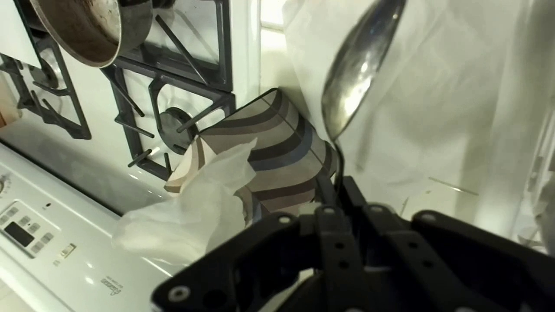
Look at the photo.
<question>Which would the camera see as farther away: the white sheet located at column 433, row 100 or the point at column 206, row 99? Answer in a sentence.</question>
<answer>Comparing how far the white sheet located at column 433, row 100 and the point at column 206, row 99 are from the camera, the farther is the point at column 206, row 99.</answer>
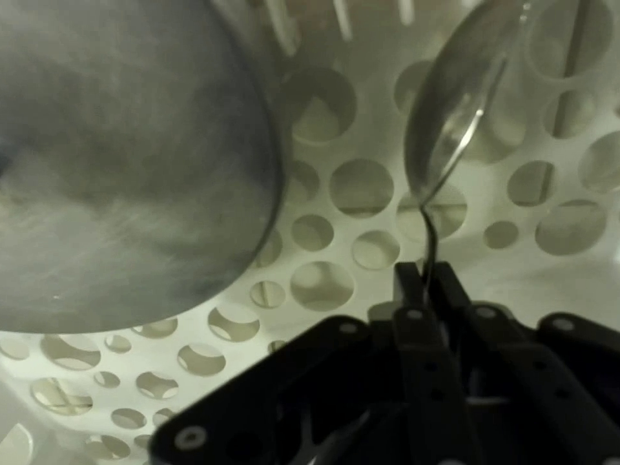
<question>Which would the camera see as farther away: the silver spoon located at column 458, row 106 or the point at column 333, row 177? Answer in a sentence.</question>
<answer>Comparing how far the silver spoon located at column 458, row 106 and the point at column 333, row 177 are from the camera, the farther is the point at column 333, row 177.</answer>
